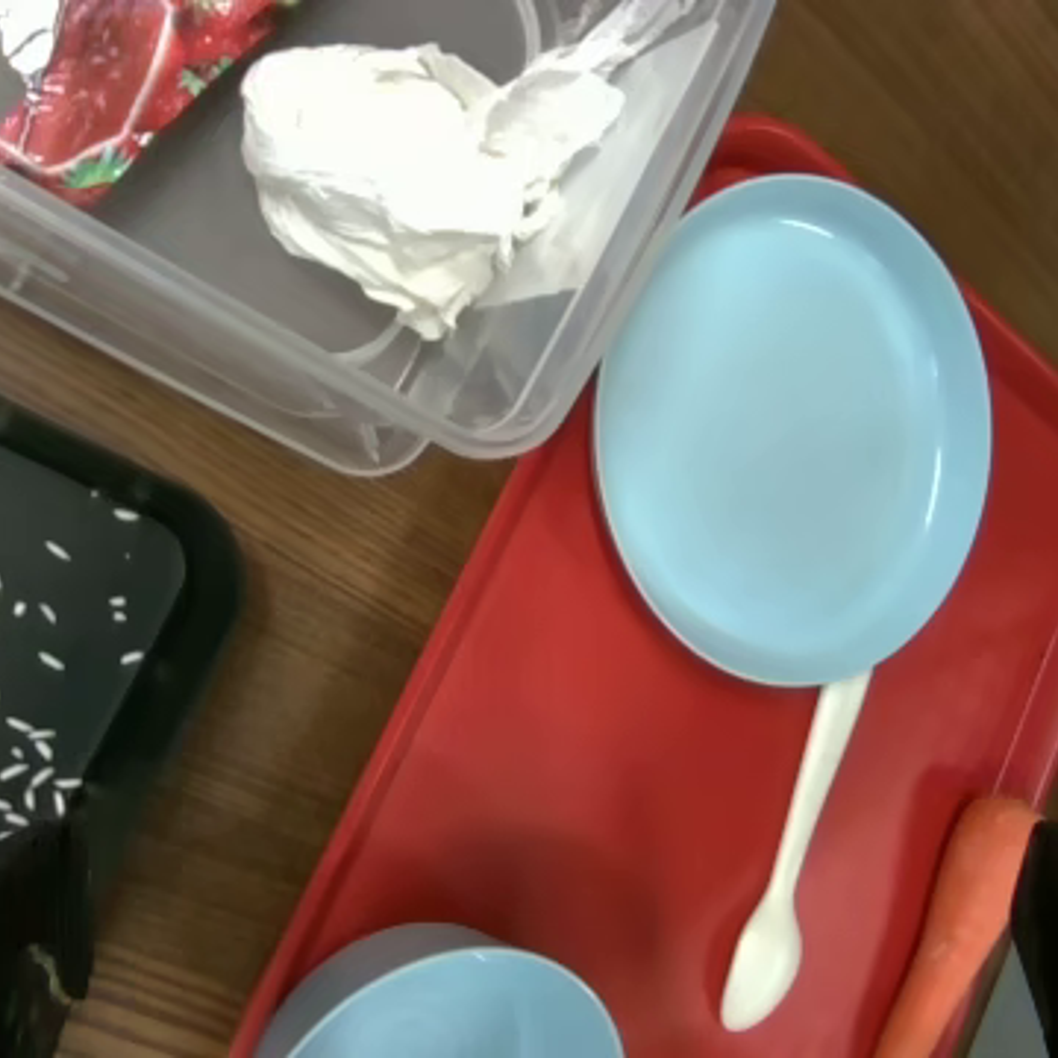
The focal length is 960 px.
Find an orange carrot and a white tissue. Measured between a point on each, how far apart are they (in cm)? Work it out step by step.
Orange carrot: at (965, 915), depth ≈ 39.6 cm
White tissue: at (412, 157), depth ≈ 24.0 cm
Difference across the image ≈ 32.8 cm
Depth difference = 39.6 − 24.0 = 15.6 cm
Straight-line distance = √(difference across the image² + depth difference²) = √(32.8² + 15.6²) = 36.3 cm
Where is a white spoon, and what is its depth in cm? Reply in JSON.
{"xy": [765, 968], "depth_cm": 36.6}
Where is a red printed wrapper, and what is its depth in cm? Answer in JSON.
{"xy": [142, 48], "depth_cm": 24.6}
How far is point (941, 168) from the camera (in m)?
0.40
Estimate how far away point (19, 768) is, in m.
0.26
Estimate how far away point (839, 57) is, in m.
0.37
